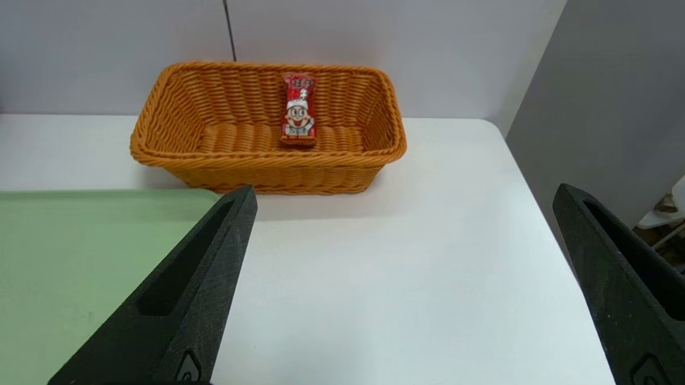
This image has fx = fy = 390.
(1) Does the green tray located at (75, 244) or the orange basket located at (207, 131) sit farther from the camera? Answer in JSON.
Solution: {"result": "orange basket"}
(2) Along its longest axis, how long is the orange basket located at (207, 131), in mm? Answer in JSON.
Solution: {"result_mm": 294}
